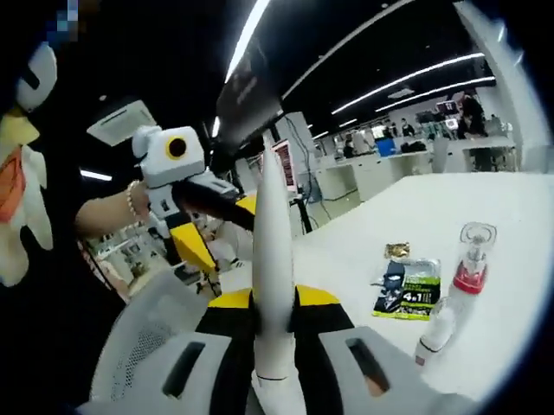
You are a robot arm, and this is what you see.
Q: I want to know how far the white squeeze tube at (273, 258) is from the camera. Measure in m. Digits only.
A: 0.085
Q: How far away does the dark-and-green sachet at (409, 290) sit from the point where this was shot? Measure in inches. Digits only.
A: 9.1
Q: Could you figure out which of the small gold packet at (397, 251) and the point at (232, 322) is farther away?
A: small gold packet at (397, 251)
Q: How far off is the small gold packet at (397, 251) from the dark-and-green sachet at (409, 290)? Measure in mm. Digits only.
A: 147
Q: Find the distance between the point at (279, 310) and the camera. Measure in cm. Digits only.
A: 7.9
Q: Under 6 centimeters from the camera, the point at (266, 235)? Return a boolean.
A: False
